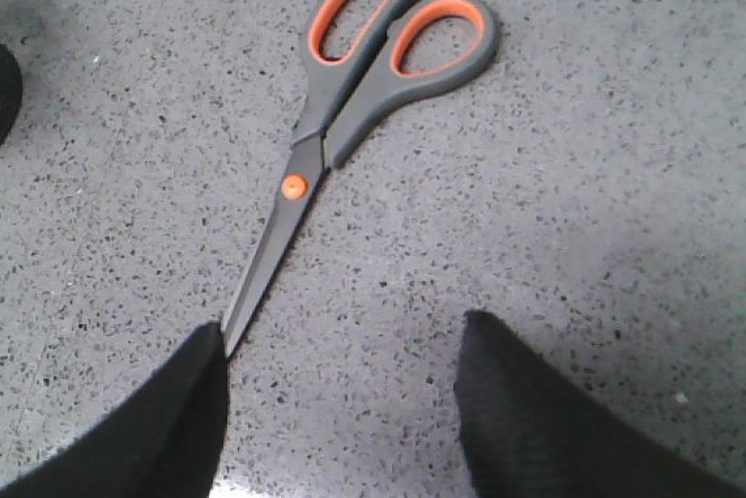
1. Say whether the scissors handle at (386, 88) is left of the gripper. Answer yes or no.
No.
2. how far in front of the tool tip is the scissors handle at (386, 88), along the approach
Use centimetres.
16.5
